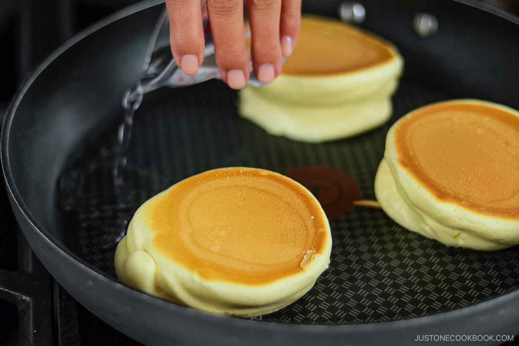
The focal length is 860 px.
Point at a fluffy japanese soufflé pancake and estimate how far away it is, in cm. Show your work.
Location: (227, 243)
Endpoints: (116, 251), (330, 234)
Span in the image = √((330 - 116)² + (251 - 234)²) = 215 px
True span ≈ 10.3 cm
Distance = focal length · true span / span in the image = 860 · 10.3 / 215 = 41.2 cm
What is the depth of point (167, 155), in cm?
52.0
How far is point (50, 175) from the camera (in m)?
0.50
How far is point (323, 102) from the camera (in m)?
0.53
